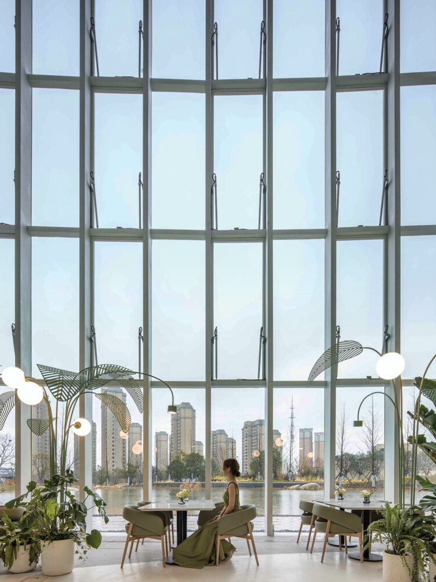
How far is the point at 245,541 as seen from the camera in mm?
7402

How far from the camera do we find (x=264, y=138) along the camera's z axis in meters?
8.73

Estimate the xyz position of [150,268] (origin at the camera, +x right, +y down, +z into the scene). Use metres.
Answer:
(-1.14, -0.37, 8.43)

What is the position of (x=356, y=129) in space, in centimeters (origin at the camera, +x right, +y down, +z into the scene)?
(237, -277, 859)

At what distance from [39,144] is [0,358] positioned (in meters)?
3.63

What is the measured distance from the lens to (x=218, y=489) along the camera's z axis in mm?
8297

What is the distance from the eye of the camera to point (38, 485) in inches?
320

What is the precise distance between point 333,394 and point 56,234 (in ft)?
17.2

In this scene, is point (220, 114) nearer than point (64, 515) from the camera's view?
No

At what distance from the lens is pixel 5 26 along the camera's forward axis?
843 centimetres

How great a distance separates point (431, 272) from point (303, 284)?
6.87ft

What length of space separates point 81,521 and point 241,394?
3343 mm

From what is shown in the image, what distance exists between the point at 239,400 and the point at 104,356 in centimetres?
239

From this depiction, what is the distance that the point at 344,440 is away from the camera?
8201mm

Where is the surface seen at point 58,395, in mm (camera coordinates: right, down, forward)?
(-2010, 1319, 6303)

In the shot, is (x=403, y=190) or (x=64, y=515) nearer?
(x=64, y=515)

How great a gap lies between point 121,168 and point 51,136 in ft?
4.23

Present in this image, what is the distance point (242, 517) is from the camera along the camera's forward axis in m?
6.23

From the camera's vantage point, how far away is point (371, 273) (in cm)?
845

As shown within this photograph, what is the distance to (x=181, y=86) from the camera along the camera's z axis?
8.60 metres

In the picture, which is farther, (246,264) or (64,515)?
(246,264)
